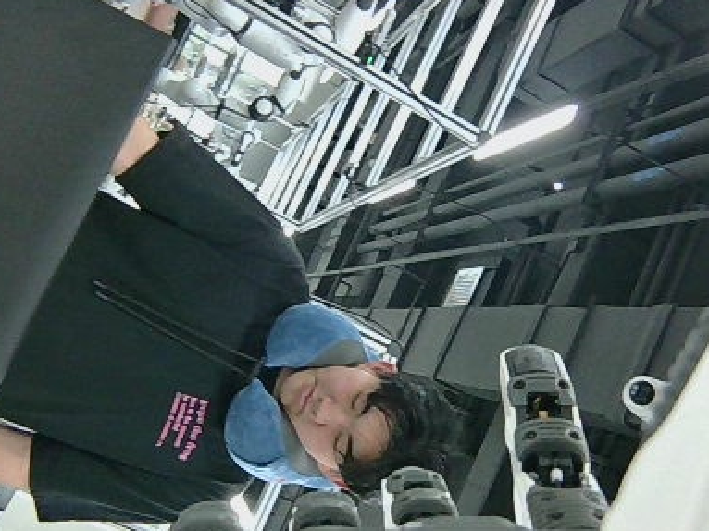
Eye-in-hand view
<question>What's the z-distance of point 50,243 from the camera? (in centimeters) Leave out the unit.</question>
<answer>58.5</answer>
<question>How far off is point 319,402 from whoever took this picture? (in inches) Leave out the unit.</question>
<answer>43.5</answer>
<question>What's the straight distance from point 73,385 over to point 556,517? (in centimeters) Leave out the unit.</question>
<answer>103.2</answer>
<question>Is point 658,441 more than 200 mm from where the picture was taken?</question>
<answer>no</answer>
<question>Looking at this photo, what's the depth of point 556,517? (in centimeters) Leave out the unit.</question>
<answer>17.9</answer>
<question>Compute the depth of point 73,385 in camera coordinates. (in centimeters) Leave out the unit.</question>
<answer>112.0</answer>
